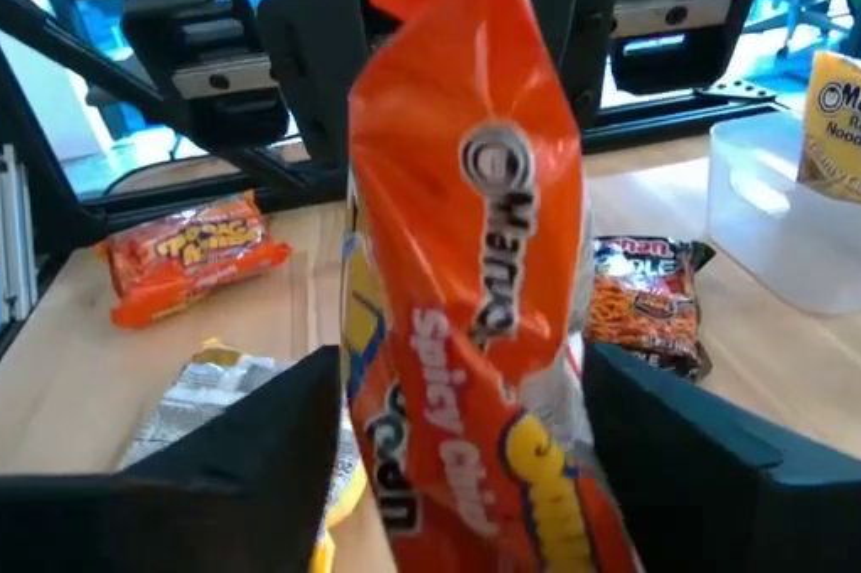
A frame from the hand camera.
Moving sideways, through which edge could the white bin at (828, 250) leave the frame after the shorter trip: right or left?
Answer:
Right
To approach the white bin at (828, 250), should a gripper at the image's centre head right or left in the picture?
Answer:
Right
